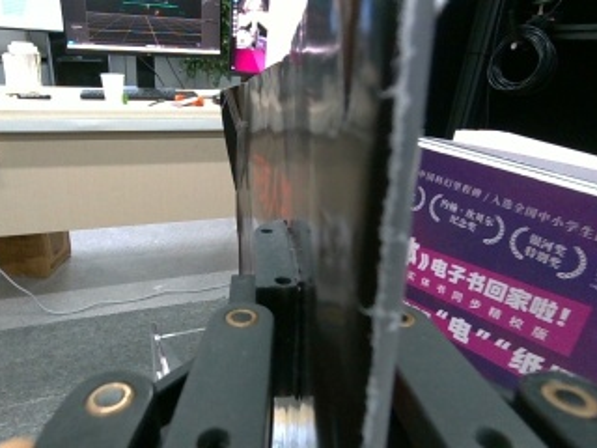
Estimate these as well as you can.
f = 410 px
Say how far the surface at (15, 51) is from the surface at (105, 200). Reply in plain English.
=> Around 1.9 ft.
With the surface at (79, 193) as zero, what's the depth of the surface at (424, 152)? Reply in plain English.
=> -3.5 ft.
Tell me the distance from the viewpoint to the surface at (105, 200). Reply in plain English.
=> Close to 4.4 ft.
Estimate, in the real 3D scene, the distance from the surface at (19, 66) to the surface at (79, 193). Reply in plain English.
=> About 1.6 ft, straight-line.
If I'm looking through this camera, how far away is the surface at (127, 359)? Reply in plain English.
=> Looks like 4.2 ft.
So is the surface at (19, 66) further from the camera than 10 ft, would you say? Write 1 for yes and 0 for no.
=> 0
